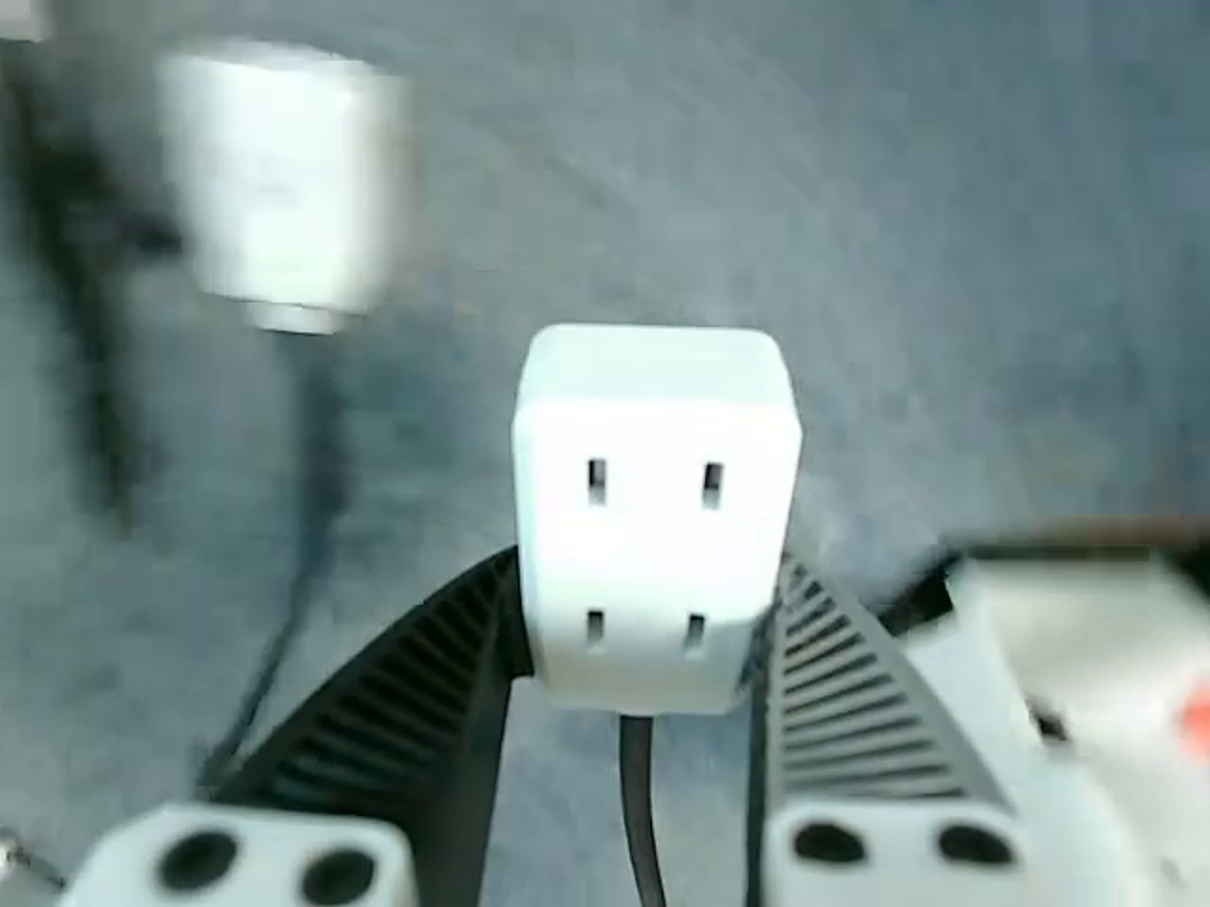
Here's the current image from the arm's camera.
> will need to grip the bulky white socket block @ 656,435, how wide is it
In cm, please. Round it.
around 3 centimetres
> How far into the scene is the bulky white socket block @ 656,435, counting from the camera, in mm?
around 99 millimetres
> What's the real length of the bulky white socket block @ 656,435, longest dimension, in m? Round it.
around 0.06 metres
